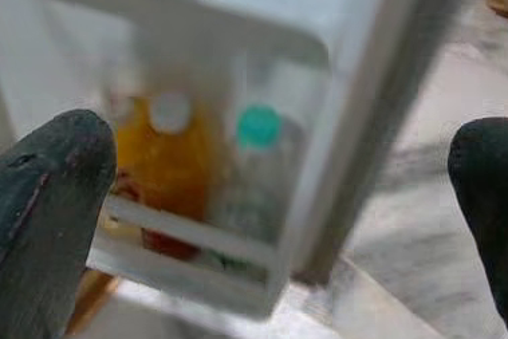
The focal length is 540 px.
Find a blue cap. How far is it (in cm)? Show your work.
Pixel: (260, 123)
Opposite edges: (237, 123), (280, 129)
Size in the image = √((280 − 237)² + (129 − 123)²) = 43 px
True size ≈ 3.0 cm
Distance = focal length × true size ÷ size in the image = 540 × 3.0 ÷ 43 = 37.7 cm
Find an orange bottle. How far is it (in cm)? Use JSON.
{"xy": [164, 140], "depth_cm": 40.0}
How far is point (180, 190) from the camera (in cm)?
41.1
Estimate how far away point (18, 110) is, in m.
0.476
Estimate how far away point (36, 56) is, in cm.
43.2
